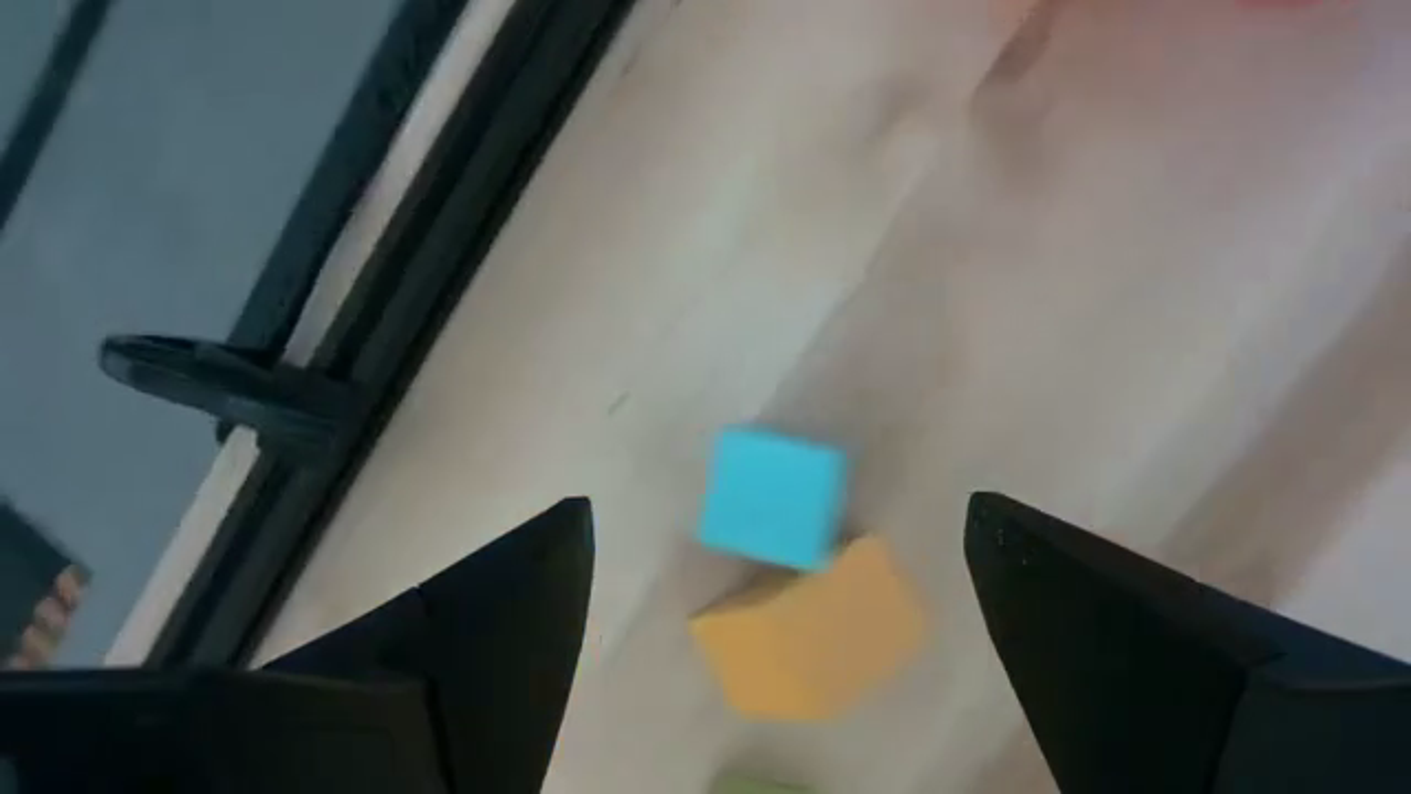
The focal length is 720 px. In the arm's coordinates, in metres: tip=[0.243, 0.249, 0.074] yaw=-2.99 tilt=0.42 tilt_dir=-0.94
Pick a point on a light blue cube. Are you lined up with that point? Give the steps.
Light blue cube: pixel (770, 497)
Going straight down, the gripper lands at: (809, 490)
Error right in the picture ≈ -0.009 m
Error up in the picture ≈ -0.002 m
Picture right, in the arm's axes = (cos(yaw), sin(yaw)) = (cos(-2.99), sin(-2.99)) = (-0.989, -0.151)
Picture up, in the arm's axes = (-sin(yaw), cos(yaw)) = (0.151, -0.989)
Move = error right · picture right + error up · picture up = -0.009 · (-0.989, -0.151) + (-0.002) · (0.151, -0.989) = (0.009, 0.003) m
Goal = tip + move = (0.243, 0.249) + (0.009, 0.003) = (0.252, 0.252) m
Length of the move = √(0.009² + 0.003²) = 0.009 m
Lined up (within 0.02 m)? 0.009 < 0.02, so yes
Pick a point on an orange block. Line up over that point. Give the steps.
Orange block: pixel (805, 631)
Going straight down, the gripper lands at: (809, 490)
Error right in the picture ≈ -0.001 m
Error up in the picture ≈ -0.034 m
Picture right, in the arm's axes = (cos(yaw), sin(yaw)) = (cos(-2.99), sin(-2.99)) = (-0.989, -0.151)
Picture up, in the arm's axes = (-sin(yaw), cos(yaw)) = (0.151, -0.989)
Move = error right · picture right + error up · picture up = -0.001 · (-0.989, -0.151) + (-0.034) · (0.151, -0.989) = (-0.004, 0.034) m
Goal = tip + move = (0.243, 0.249) + (-0.004, 0.034) = (0.239, 0.283) m
Length of the move = √((-0.004)² + 0.034²) = 0.034 m
Lined up before the move (within 0.02 m)? 0.034 ≥ 0.02, so no
